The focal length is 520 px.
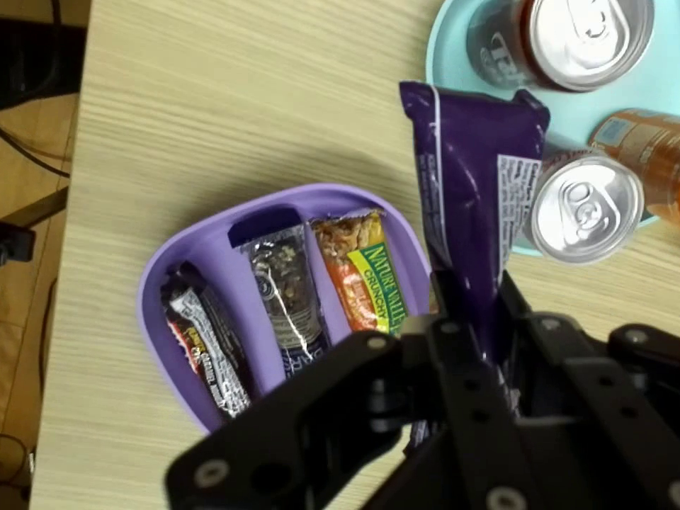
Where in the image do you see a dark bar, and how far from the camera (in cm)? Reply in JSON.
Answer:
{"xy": [207, 340], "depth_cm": 34.7}

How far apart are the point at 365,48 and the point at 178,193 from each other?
0.146 m

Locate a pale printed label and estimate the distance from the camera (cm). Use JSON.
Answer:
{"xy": [516, 194], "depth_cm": 14.1}

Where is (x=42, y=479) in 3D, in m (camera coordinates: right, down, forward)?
(-0.219, 0.166, 0.403)

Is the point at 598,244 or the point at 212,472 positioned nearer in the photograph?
the point at 212,472

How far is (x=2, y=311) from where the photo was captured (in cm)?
115.2

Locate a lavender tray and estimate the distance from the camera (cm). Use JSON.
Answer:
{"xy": [202, 244], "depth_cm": 34.3}

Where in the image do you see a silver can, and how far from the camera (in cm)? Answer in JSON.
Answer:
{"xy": [584, 209], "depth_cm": 23.6}

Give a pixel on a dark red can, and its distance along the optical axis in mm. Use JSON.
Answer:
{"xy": [560, 47], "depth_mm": 211}

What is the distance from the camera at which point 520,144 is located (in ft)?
0.458

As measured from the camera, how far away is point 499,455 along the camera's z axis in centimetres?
7.7

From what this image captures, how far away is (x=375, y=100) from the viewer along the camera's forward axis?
319 mm

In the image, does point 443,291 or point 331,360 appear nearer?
point 331,360

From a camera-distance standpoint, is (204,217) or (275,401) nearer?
(275,401)

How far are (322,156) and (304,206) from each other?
34 millimetres

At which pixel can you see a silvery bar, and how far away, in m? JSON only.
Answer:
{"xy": [285, 290], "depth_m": 0.331}

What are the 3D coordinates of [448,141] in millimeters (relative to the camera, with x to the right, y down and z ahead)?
(29, -30, 136)

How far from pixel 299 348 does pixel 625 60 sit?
24.5 centimetres

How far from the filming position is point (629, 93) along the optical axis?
12.66 inches

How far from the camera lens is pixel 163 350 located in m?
0.343

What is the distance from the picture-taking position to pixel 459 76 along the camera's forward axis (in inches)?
12.28

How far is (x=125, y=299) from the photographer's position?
0.356 metres

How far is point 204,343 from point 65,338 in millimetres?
96
